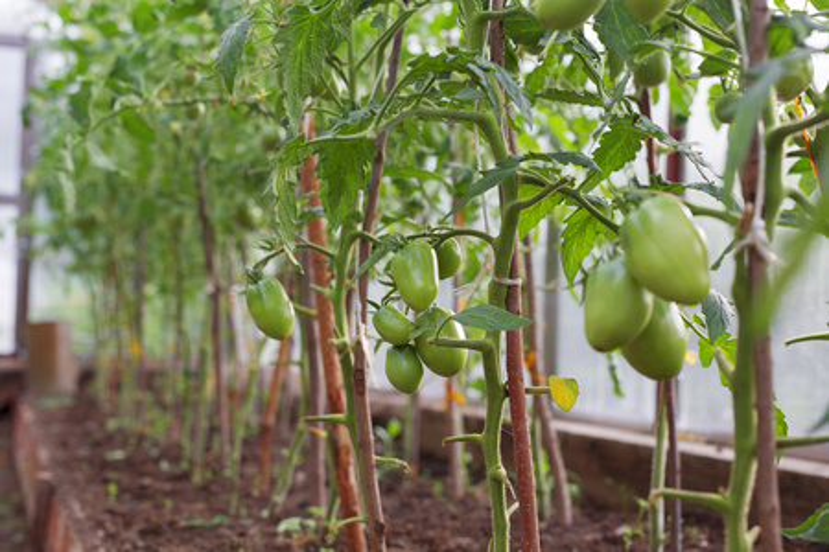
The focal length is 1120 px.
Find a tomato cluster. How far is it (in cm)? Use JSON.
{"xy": [649, 287], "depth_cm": 66.0}
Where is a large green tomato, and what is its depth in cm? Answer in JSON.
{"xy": [667, 251], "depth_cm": 65.0}
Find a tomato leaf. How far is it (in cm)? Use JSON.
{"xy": [341, 175], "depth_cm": 90.9}
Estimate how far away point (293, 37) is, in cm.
89.2
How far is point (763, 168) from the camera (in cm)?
64.1
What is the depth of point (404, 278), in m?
0.849
